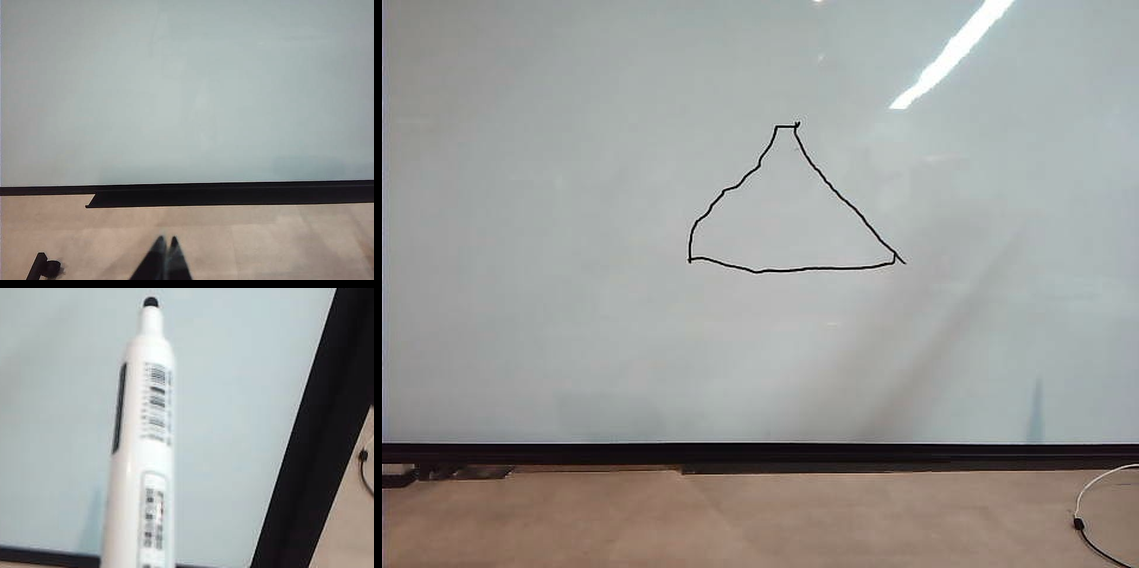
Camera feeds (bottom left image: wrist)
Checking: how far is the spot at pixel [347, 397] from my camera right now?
approx. 31.9 cm
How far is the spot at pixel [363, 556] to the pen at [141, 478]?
approx. 145.3 cm
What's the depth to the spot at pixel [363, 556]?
approx. 145.3 cm
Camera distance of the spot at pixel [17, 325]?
approx. 31.4 cm
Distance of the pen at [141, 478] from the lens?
approx. 11.7 cm
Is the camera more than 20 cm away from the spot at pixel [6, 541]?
yep
